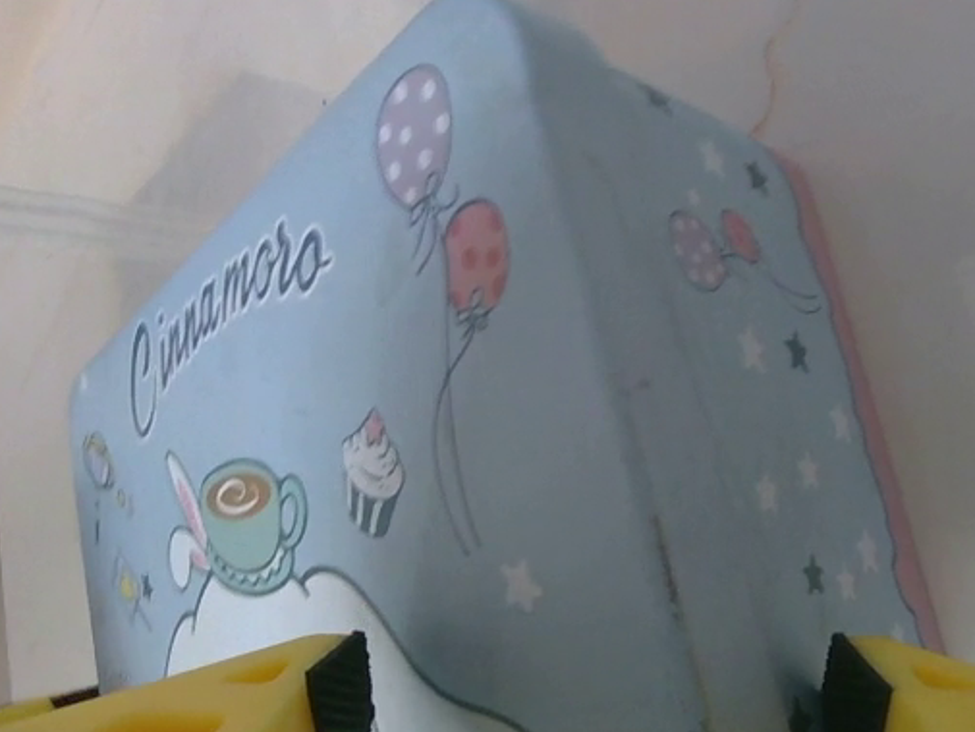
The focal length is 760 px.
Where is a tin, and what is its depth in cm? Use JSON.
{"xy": [551, 423], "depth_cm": 8.6}
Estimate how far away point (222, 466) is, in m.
0.136
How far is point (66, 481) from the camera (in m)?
0.439
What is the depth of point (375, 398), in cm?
10.6
